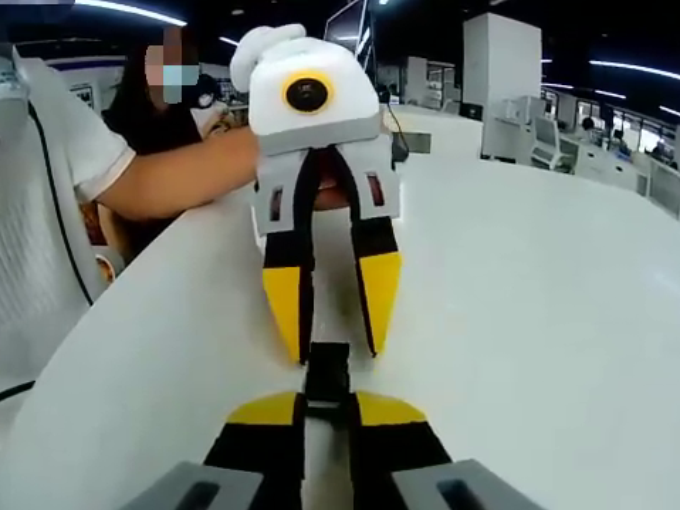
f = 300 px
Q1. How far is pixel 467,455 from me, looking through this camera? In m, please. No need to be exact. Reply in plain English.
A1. Estimated at 0.10 m.

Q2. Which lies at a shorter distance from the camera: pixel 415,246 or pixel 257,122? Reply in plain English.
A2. Closer: pixel 257,122

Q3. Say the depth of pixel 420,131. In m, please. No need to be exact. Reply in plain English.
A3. Somewhere near 1.90 m.

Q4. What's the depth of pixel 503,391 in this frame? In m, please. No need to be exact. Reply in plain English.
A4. I'd estimate 0.13 m.

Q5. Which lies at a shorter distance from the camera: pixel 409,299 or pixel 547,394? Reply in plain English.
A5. Pixel 547,394 is closest.

